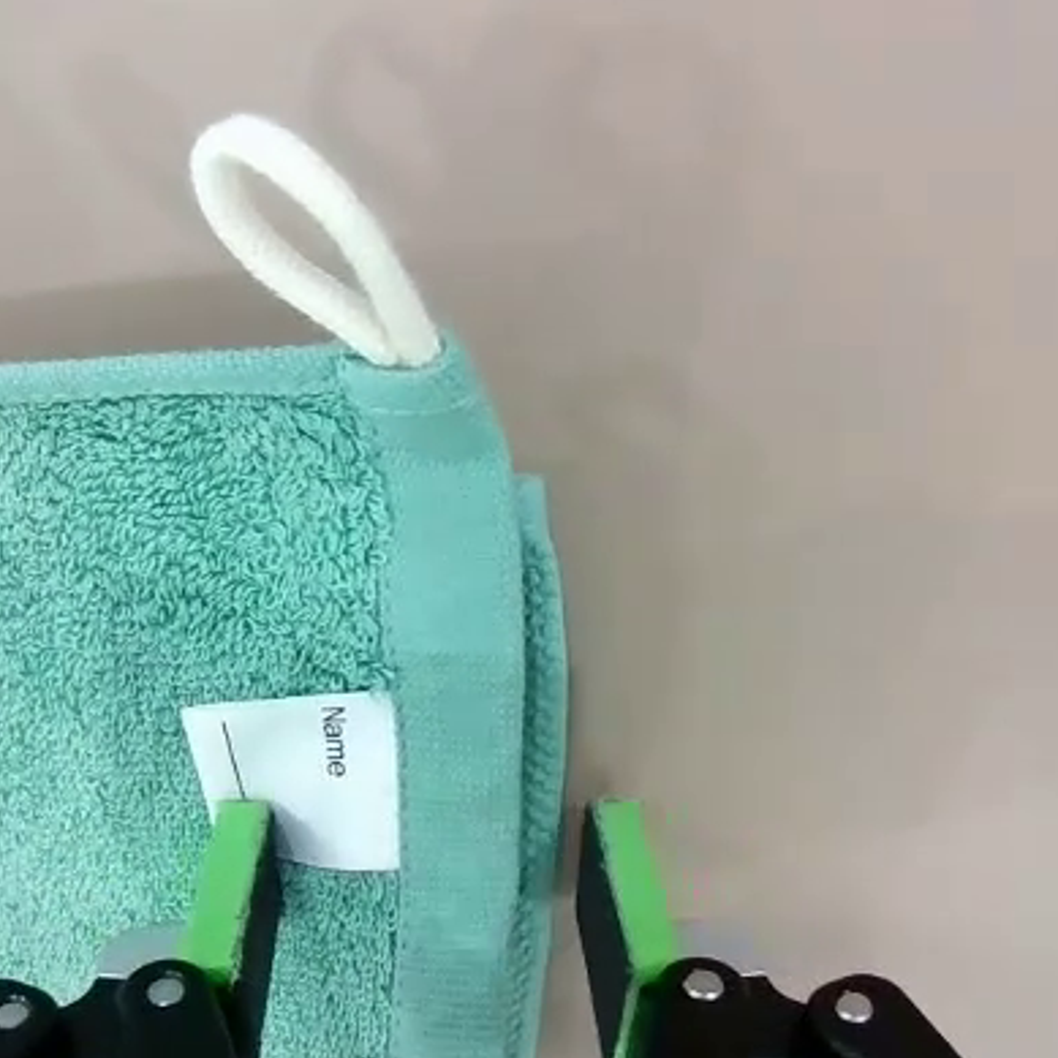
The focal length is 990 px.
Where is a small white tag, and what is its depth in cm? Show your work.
Pixel: (316, 754)
Edge pixels: (202, 788), (395, 780)
Size in pixels = √((395 - 202)² + (788 - 780)²) = 193 px
Actual size ≈ 3.0 cm
Depth = focal length × actual size / size in pixels = 990 × 3.0 / 193 = 15.4 cm
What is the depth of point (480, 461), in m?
0.117
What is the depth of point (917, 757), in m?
0.148
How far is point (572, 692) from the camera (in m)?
0.148
